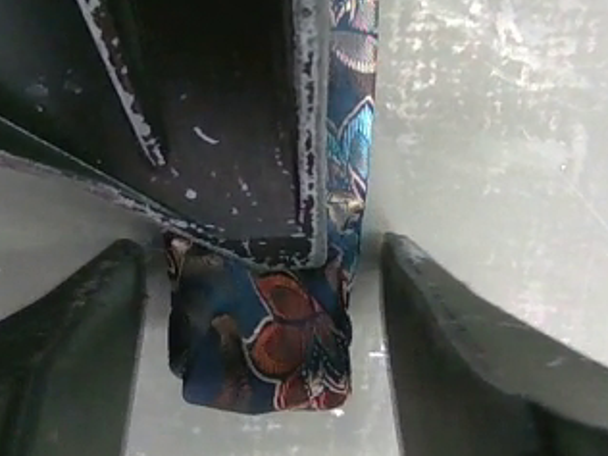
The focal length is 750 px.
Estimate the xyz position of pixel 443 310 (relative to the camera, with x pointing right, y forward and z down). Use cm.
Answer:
(1.9, 10.6, 1.1)

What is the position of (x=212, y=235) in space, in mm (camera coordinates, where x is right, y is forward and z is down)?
(-15, 120, 1)

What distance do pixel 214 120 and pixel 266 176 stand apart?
0.55 inches

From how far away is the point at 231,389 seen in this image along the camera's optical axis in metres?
0.13

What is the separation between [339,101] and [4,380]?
0.260 ft

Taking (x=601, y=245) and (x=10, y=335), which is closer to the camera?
(x=10, y=335)

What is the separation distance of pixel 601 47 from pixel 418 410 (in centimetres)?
7.7

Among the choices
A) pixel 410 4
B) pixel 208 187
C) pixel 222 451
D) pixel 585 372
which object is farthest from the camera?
pixel 222 451

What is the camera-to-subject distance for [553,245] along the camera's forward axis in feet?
0.51

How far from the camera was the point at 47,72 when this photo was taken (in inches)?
3.62

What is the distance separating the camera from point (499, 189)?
15.2cm

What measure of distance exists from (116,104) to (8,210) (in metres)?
0.06

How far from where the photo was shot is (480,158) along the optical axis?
5.87 inches

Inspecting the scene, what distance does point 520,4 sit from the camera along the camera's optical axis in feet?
0.46

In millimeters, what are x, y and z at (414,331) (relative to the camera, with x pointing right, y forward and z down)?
(17, 118, 16)

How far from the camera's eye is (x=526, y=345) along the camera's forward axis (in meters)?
0.09

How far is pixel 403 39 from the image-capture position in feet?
0.46

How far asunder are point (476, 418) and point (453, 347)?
11 millimetres

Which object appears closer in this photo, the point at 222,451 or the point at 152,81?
the point at 152,81

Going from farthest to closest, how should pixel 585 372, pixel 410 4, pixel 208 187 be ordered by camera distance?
pixel 410 4 > pixel 208 187 > pixel 585 372

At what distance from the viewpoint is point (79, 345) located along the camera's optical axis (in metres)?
0.10
